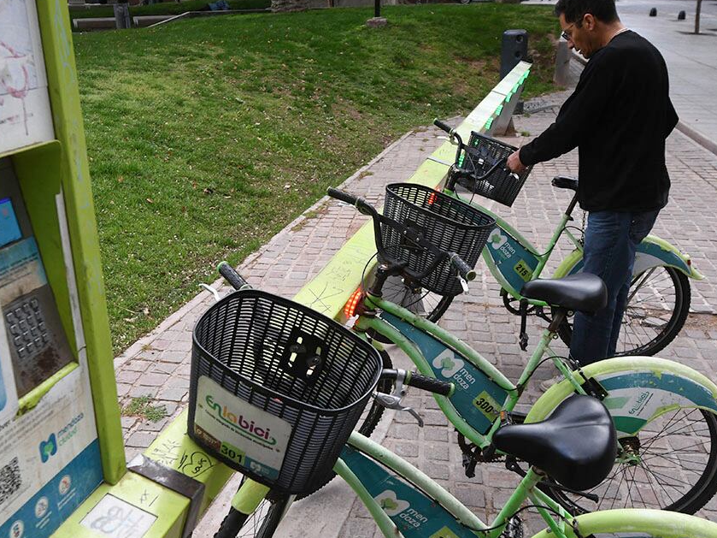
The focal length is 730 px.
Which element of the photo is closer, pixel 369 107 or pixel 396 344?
pixel 396 344

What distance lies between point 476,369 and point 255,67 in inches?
423

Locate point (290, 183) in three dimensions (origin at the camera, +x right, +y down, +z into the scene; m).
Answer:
(-0.79, -1.00, 8.54)

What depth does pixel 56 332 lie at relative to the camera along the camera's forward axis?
197 cm

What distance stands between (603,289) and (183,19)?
73.5 ft

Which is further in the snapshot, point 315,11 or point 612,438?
point 315,11

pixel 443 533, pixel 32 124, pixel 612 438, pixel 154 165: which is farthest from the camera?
pixel 154 165

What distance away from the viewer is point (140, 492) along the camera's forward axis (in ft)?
7.29

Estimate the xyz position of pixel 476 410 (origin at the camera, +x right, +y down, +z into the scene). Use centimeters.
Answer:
(54, 66, 341)

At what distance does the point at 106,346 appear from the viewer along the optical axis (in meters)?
2.08

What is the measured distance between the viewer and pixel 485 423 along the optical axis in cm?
341

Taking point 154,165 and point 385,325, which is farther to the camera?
point 154,165

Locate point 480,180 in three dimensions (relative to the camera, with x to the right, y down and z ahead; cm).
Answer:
(73, -52, 442)

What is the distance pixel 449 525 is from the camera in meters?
2.57

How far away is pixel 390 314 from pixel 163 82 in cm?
900

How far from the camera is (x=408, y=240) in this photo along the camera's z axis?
316 centimetres

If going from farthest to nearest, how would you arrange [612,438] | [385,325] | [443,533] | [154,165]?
[154,165] > [385,325] > [443,533] > [612,438]

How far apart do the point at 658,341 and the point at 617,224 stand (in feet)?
5.00

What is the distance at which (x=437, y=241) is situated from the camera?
10.9 ft

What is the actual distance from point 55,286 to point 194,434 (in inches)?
22.6

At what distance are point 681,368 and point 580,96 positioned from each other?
1388mm

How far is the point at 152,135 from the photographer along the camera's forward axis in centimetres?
876

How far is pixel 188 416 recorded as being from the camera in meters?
2.13
